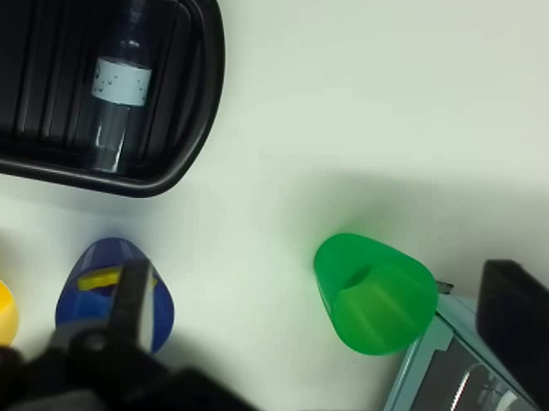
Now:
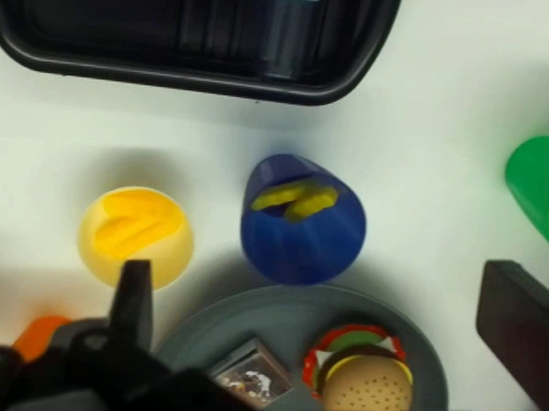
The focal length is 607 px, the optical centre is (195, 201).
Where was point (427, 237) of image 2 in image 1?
[247, 320]
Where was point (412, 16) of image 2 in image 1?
[231, 124]
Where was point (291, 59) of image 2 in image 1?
[119, 155]
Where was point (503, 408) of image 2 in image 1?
out of view
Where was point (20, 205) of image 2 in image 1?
out of view
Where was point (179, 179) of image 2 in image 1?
[9, 258]
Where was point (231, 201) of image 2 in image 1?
[58, 281]
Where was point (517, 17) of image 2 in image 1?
[320, 132]
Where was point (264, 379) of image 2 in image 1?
out of view
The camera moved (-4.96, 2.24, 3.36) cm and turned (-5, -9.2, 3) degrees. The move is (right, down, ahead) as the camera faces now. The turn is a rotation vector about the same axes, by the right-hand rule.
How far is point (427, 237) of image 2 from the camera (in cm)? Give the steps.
Same point in image 1: (247, 320)
Lens distortion: small
Corrected for the turn = (247, 320) rotated by (5, 9.2, -3) degrees = (351, 263)
Disparity in x = 351 − 427 = -76 px
Pixels from centre = 351 − 195 = 156 px
Depth = (focal length × move right − pixels from centre × move ahead) / disparity = (607 × (-4.96) − 156 × 3.36) / (-76) = (-3010.72 − 524.16) / (-76) = -3534.88 / (-76) = 46.5 cm
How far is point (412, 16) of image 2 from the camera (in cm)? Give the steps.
Same point in image 1: (231, 124)
Lens distortion: small
Corrected for the turn = (231, 124) rotated by (5, 9.2, -3) degrees = (326, 62)
Disparity in x = 326 − 412 = -86 px
Pixels from centre = 326 − 195 = 131 px
Depth = (focal length × move right − pixels from centre × move ahead) / disparity = (607 × (-4.96) − 131 × 3.36) / (-86) = (-3010.72 − 440.16) / (-86) = -3450.88 / (-86) = 40.1 cm
